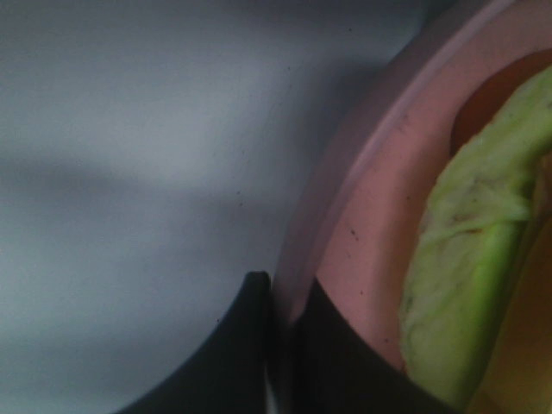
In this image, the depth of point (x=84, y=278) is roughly 17.5 cm.
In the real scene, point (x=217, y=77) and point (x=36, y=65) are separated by 6.7 cm, point to point.
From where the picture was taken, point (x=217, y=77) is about 18.4 cm away.
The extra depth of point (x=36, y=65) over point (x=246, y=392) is 8.7 cm.
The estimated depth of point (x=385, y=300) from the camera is 13.4 cm.
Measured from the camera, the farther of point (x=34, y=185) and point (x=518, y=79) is point (x=34, y=185).
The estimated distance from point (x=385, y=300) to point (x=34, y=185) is 13.1 cm.
